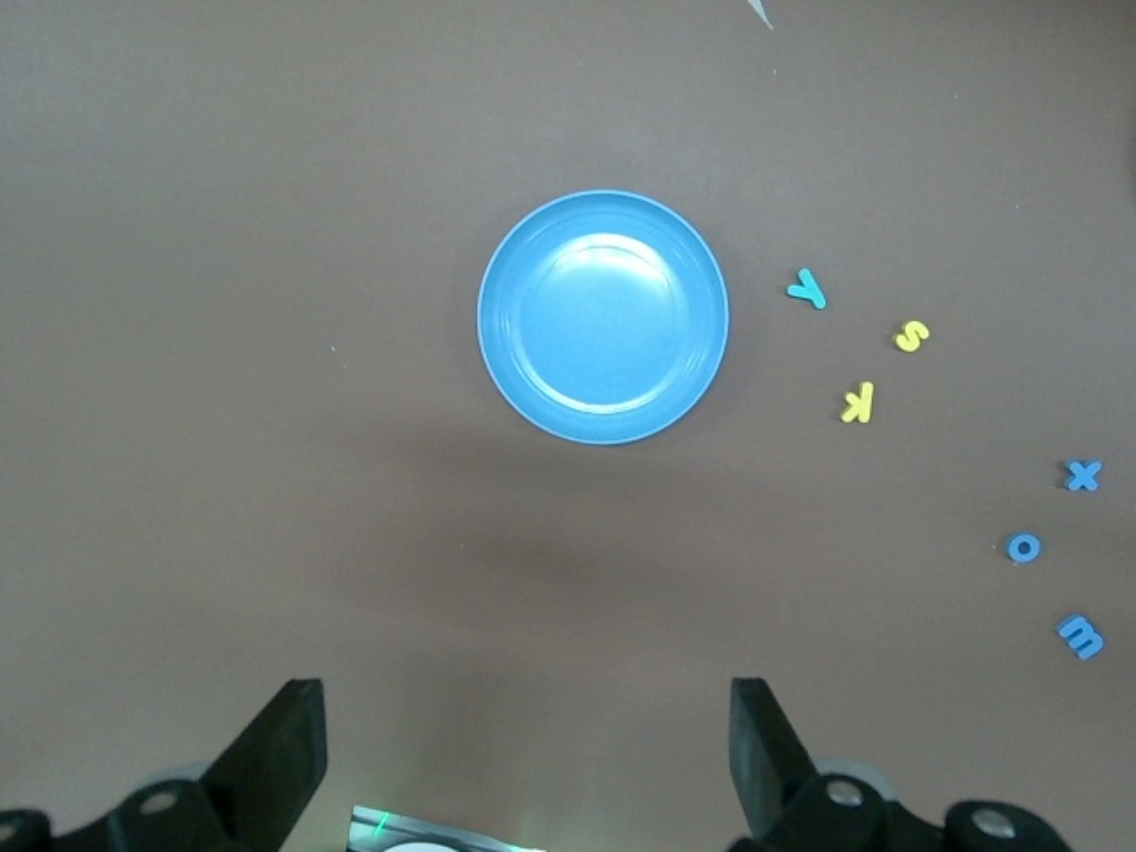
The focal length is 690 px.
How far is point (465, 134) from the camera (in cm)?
54.2
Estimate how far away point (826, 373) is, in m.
0.56
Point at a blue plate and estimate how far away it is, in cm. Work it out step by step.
Location: (600, 306)
Edge pixels: (602, 190), (602, 442)
Span in the image = 442 − 190 = 252 px
Actual span ≈ 19.8 cm
Distance = focal length × actual span / span in the image = 690 × 19.8 / 252 = 54.2 cm
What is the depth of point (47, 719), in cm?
68.0
